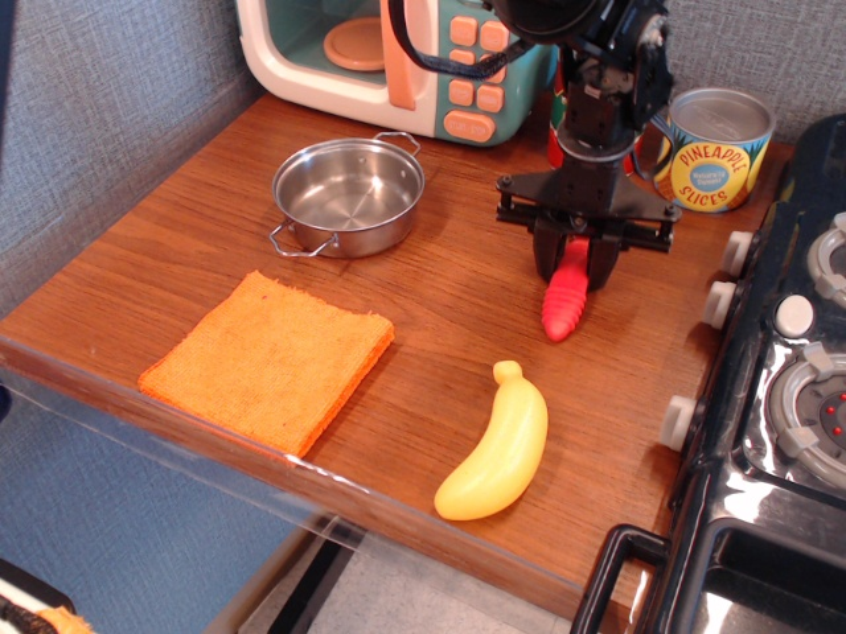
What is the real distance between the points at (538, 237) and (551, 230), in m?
0.011
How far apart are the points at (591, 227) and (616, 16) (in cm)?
15.1
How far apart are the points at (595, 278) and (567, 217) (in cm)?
4.2
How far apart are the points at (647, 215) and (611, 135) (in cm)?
6.3
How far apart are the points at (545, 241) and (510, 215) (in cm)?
2.6
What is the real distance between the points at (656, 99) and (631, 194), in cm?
6.8
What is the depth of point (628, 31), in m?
0.344
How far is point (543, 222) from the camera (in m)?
0.463
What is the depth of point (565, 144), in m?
0.414
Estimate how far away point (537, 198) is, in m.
0.455
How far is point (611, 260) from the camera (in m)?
0.466
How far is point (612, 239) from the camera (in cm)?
45.4
